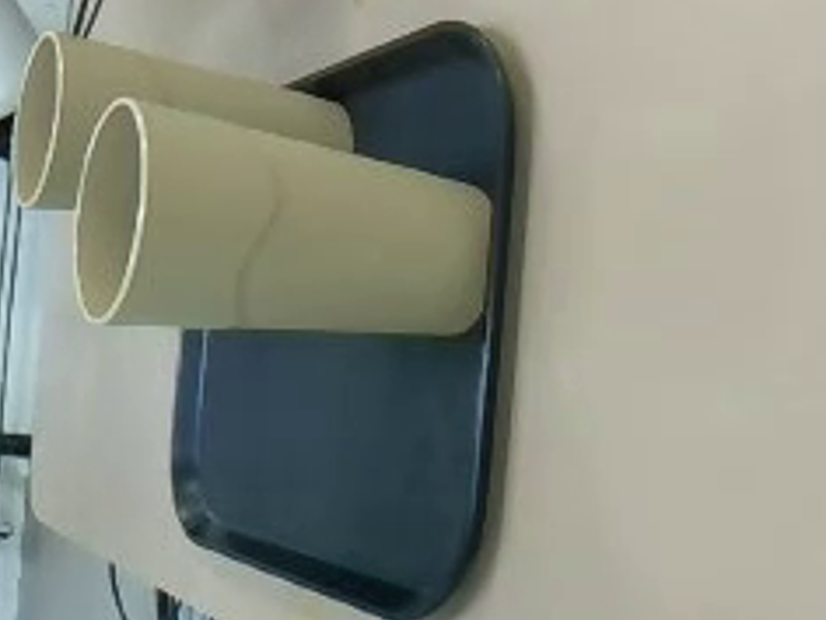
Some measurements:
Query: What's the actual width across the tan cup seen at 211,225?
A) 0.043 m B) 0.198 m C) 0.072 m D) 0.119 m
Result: C)
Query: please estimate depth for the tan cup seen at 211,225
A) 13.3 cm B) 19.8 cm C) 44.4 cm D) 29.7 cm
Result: C)
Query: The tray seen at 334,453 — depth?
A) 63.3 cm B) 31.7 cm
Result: A)
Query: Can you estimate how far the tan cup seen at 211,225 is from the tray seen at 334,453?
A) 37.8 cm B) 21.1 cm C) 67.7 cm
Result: B)
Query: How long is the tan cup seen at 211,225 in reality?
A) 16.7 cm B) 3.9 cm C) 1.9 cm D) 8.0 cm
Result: A)
